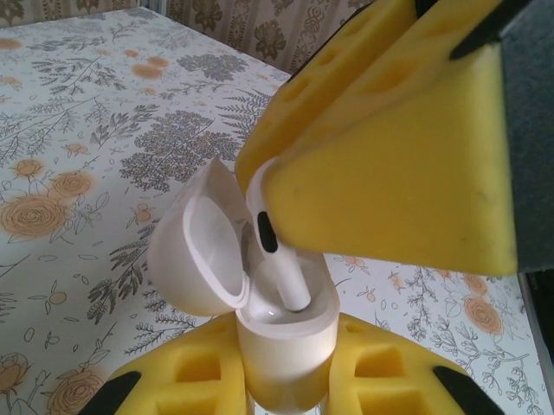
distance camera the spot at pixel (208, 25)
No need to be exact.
Estimated at 68 cm.
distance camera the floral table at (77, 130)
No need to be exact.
Estimated at 33 cm.
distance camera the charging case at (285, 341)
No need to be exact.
Estimated at 6 cm.
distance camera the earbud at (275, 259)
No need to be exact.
Estimated at 7 cm.
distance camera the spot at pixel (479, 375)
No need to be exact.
Estimated at 27 cm.
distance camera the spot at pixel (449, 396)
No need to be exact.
Estimated at 5 cm.
